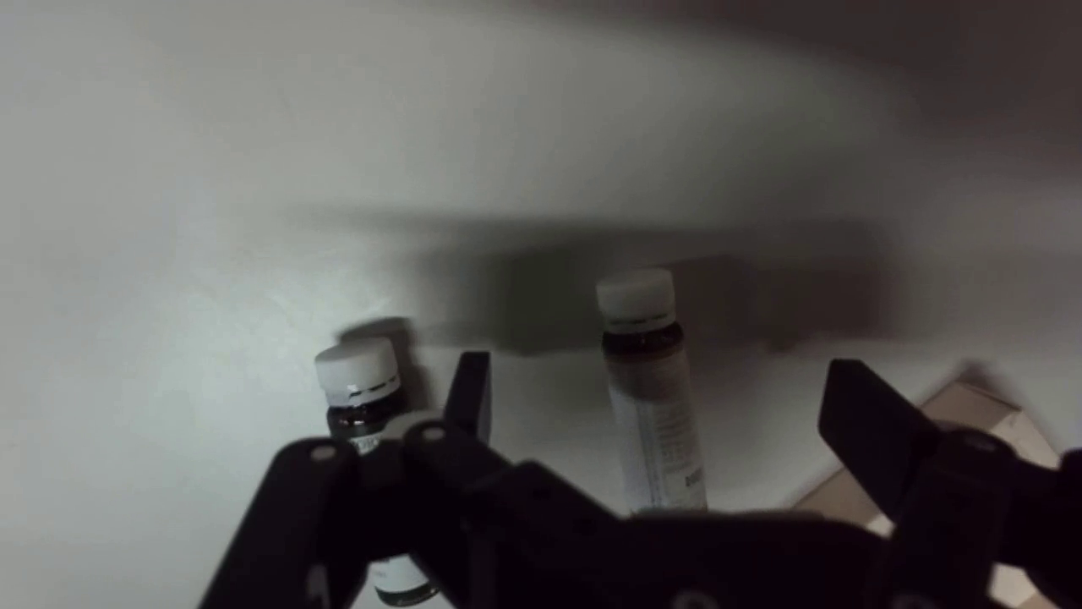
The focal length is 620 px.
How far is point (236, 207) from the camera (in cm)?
17.7
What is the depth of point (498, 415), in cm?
19.6
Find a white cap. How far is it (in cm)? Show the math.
Pixel: (636, 294)
Edges: (599, 307), (674, 295)
Span in pixels = √((674 - 599)² + (307 - 295)²) = 76 px
Physical span ≈ 2.1 cm
Depth = focal length · physical span / span in pixels = 620 · 2.1 / 76 = 17.1 cm
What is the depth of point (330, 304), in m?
0.185
